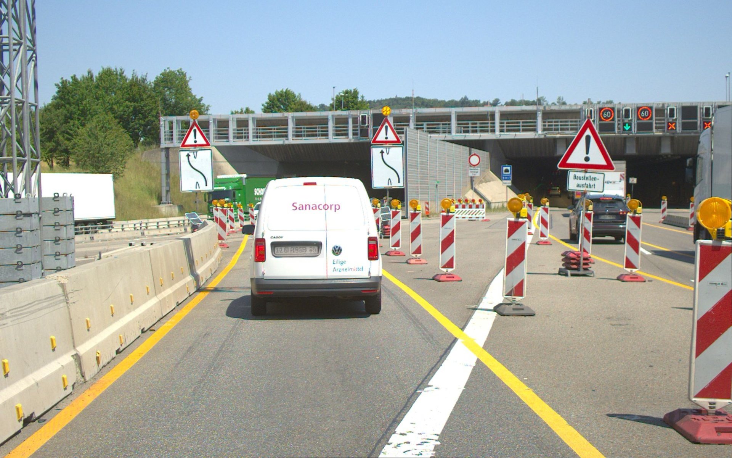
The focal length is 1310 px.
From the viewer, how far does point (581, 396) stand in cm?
1016

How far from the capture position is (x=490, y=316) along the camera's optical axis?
17.0 metres

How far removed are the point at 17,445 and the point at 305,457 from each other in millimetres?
1926

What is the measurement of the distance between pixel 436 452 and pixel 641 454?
1.32m

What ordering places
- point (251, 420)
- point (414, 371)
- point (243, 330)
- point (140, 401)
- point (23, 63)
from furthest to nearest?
point (23, 63) > point (243, 330) > point (414, 371) > point (140, 401) > point (251, 420)

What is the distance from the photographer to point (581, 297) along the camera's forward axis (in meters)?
20.5

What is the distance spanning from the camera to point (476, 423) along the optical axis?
8991mm

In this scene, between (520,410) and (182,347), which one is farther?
(182,347)

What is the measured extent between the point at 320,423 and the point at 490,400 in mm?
1642

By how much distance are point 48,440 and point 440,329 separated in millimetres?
7446

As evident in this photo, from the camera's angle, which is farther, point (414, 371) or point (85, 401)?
point (414, 371)

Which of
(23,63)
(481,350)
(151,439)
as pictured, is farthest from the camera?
(23,63)

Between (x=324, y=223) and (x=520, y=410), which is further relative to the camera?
(x=324, y=223)

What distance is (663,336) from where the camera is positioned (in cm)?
1479

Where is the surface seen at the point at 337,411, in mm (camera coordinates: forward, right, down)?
(9636, -195, 1369)

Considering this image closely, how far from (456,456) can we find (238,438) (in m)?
1.50

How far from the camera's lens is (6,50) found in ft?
66.9

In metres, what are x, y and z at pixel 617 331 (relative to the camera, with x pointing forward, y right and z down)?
(15.30, 2.97, 1.24)

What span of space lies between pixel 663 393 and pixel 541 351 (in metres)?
2.91

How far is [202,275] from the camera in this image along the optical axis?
21.9m

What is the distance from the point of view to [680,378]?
11256 millimetres

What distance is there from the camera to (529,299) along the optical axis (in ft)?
64.0

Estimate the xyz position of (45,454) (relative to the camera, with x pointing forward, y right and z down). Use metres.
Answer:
(8.07, -1.97, 1.41)
